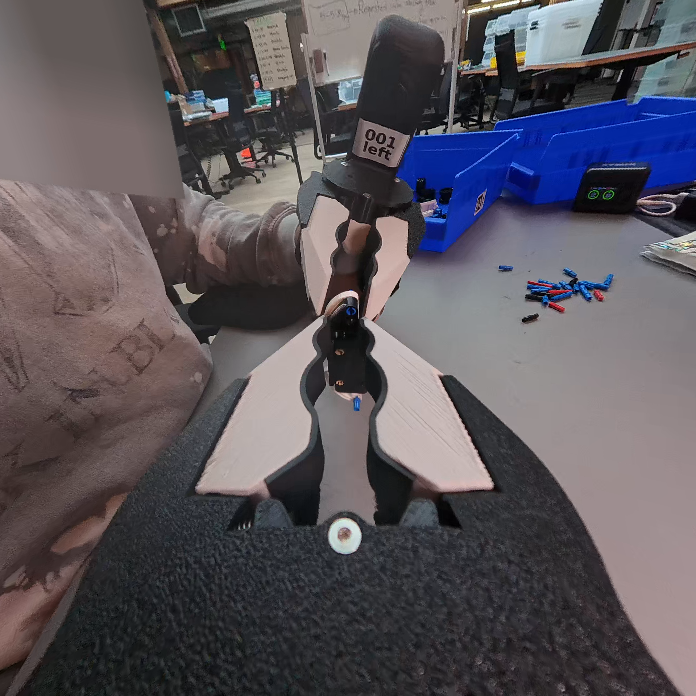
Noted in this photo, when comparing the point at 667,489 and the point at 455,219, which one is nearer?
the point at 667,489

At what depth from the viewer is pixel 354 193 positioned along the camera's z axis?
0.212 metres

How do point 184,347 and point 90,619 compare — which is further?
point 184,347

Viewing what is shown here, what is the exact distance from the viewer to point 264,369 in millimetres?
98

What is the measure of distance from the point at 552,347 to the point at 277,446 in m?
0.281

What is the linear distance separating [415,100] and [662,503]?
0.935 feet

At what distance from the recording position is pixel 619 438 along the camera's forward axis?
0.197 meters

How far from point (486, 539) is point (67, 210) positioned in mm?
300

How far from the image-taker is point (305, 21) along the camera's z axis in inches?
69.70

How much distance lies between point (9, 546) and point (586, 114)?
3.146 ft

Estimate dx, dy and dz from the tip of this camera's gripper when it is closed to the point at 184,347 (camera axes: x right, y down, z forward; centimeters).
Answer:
(-15.3, 1.4, 12.0)

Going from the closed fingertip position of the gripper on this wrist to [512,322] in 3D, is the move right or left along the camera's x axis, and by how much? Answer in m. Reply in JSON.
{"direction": "right", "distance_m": 0.167}

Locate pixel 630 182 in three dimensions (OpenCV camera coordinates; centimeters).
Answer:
(39.7, -23.2, 41.0)

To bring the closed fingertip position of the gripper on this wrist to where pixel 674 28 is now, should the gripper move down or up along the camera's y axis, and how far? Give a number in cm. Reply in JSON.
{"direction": "up", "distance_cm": 398.5}

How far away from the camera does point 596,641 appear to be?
4.1 centimetres

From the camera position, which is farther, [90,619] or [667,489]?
[667,489]

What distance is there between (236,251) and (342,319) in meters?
0.286

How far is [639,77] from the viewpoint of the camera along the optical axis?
422.1 cm

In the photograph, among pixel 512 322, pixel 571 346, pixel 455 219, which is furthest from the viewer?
pixel 455 219

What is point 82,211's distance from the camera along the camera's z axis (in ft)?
0.711

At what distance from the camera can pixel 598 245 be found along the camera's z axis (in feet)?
1.255

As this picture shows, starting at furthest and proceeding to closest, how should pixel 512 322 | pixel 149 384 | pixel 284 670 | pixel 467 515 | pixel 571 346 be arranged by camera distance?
1. pixel 512 322
2. pixel 571 346
3. pixel 149 384
4. pixel 467 515
5. pixel 284 670

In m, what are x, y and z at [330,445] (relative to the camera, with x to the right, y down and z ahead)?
(-0.013, 0.075, 0.224)

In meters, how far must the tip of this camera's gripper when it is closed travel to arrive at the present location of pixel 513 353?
0.190

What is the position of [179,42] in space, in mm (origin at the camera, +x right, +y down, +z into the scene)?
(-2755, -5002, 4788)

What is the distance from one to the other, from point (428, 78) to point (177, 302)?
0.497 meters

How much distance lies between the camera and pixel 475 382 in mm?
248
